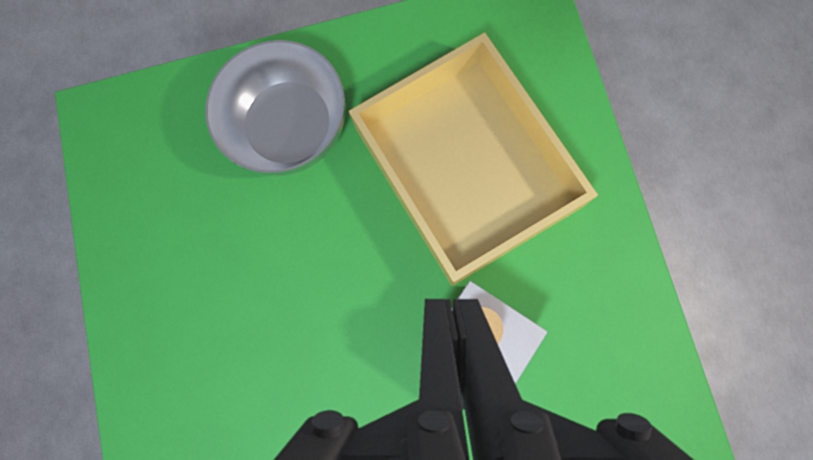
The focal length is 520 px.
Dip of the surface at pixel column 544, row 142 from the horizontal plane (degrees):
90
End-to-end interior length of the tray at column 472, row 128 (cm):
16
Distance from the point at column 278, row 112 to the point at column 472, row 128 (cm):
19
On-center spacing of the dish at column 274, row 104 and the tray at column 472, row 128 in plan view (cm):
18
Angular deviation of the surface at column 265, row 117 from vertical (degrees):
90
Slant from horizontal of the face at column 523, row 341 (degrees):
0
